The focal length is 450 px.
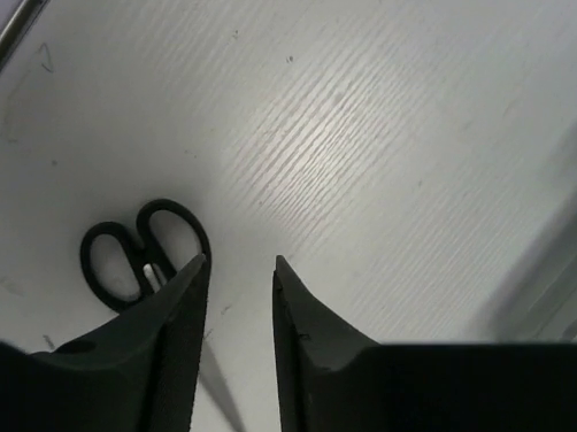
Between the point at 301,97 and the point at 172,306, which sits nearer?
the point at 172,306

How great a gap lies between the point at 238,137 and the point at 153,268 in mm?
78

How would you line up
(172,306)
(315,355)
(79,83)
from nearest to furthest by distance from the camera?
1. (315,355)
2. (172,306)
3. (79,83)

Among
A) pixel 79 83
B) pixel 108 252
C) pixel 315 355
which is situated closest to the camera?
pixel 315 355

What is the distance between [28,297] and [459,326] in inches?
9.49

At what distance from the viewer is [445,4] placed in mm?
225

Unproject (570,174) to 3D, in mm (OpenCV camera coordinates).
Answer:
(158, -24, 262)

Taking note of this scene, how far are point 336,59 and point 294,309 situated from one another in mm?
158

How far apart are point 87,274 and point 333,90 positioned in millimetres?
153

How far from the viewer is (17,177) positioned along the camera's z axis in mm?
206

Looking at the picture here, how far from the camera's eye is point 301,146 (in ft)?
0.75

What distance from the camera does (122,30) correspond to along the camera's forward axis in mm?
200

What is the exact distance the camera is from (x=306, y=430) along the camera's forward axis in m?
0.06

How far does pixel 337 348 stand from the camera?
7.7cm

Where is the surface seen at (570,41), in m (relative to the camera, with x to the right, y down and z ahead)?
(0.147, -0.091, 0.242)

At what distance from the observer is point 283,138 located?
22.6 centimetres

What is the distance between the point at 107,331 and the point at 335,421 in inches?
2.12

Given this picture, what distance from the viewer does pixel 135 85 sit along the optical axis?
206mm

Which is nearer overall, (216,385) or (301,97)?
(301,97)

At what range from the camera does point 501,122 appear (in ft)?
0.81

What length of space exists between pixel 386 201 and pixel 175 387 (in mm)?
176

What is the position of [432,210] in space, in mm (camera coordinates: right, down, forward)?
(78, -3, 251)

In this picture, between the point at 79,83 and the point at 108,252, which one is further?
the point at 108,252
